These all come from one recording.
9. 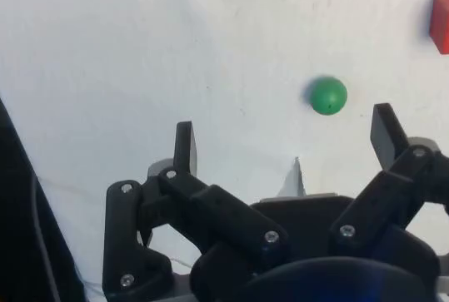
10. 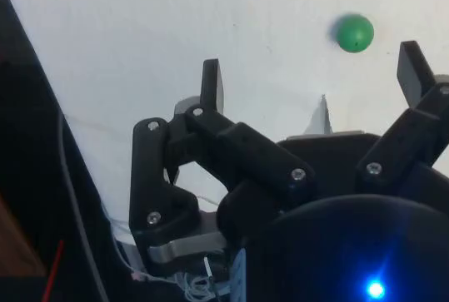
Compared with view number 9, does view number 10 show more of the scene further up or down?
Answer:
down
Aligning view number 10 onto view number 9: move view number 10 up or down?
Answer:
down
